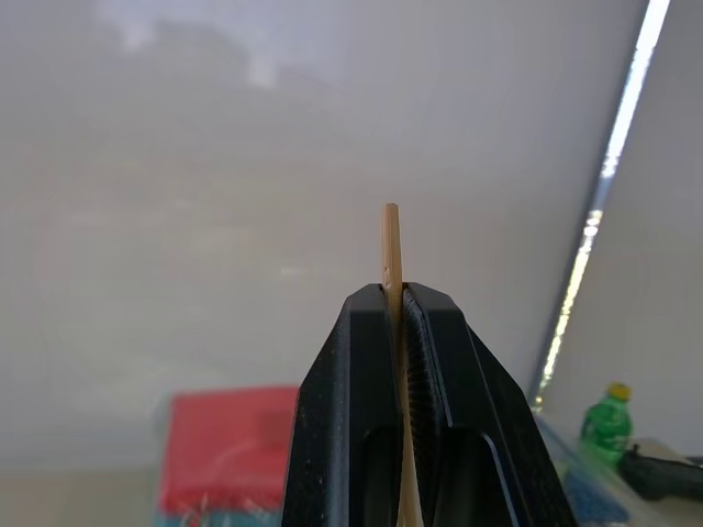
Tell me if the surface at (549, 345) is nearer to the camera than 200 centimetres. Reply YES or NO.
YES.
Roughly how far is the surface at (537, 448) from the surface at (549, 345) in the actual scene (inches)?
34.1
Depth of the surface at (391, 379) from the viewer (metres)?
0.064
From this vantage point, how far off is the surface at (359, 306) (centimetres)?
8.0
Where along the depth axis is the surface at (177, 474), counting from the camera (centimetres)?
40.5
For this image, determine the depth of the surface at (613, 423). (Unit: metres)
0.644
